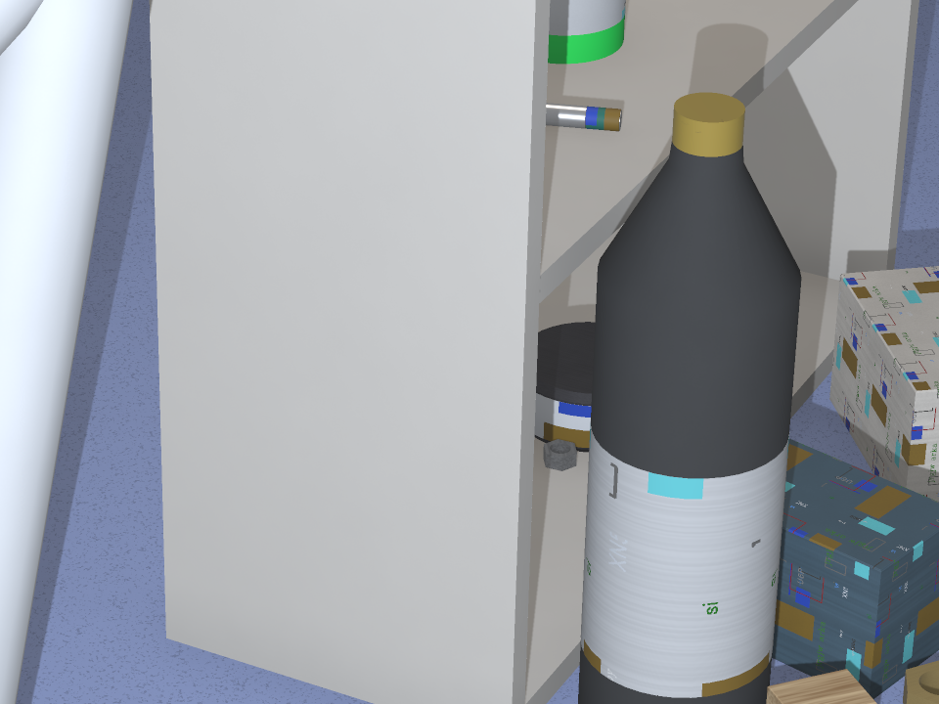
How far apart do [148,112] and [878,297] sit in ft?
1.849

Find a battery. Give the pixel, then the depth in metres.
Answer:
(583, 116), 1.572 metres

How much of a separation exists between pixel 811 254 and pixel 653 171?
15.91 inches

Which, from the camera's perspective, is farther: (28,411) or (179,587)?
(179,587)

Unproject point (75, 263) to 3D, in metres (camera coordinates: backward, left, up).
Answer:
(-1.132, 0.131, 0.029)

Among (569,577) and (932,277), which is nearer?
(569,577)

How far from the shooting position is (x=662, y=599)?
1.498 metres

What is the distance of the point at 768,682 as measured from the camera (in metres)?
1.556

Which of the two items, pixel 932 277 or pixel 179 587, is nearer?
pixel 179 587

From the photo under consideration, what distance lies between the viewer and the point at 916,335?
1.742 metres

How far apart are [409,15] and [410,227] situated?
9.8 cm

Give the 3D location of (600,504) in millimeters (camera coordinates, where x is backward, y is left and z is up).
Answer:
(-1501, -58, -67)

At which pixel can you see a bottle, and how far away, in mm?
(689, 430), 1455 mm

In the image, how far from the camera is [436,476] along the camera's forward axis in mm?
1506

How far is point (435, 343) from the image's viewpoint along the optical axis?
1474 millimetres

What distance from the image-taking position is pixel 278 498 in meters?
1.554

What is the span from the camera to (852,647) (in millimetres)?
1584

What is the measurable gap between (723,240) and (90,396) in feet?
1.670

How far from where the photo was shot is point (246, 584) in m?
1.587
